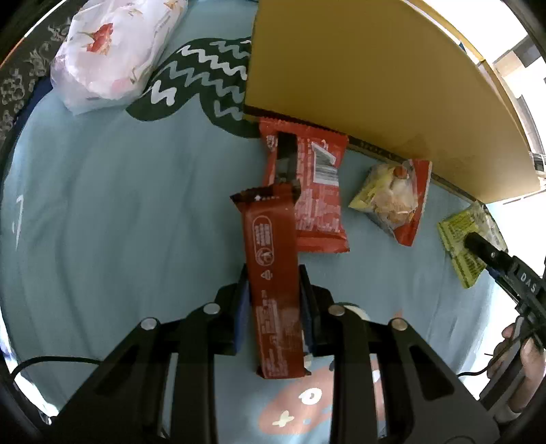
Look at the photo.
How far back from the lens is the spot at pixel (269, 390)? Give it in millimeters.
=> Roughly 114 mm.
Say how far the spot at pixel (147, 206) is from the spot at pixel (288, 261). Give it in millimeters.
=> Roughly 97 mm.
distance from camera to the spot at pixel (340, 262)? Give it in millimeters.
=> Roughly 140 mm.
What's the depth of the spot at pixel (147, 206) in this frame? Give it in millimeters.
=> Roughly 121 mm.
